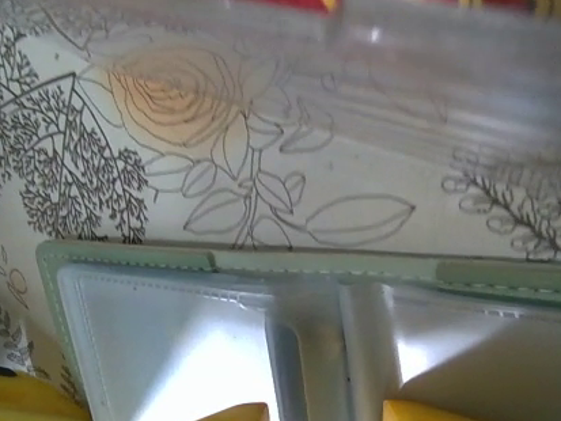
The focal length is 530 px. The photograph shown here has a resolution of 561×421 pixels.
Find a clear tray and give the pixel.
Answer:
(495, 103)

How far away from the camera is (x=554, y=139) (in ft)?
0.22

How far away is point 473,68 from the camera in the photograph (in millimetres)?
69

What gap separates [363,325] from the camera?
0.09m

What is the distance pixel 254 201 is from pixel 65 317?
7.2 cm

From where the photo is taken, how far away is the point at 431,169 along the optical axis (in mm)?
79

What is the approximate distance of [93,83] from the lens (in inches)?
4.60

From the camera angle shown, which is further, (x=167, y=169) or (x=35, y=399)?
(x=35, y=399)

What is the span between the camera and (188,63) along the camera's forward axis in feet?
0.32

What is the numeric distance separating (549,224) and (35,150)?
0.12 meters

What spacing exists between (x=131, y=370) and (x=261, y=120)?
7.4 centimetres

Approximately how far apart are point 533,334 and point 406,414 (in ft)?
0.07

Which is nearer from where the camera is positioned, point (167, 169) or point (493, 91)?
point (493, 91)

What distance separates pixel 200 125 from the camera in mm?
103

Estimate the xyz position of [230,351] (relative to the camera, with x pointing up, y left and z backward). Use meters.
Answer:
(-0.029, 0.010, -0.111)

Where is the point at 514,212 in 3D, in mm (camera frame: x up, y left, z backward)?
(0, -33, -74)

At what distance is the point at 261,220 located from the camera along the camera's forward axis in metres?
0.10

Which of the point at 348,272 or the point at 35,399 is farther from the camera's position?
the point at 35,399
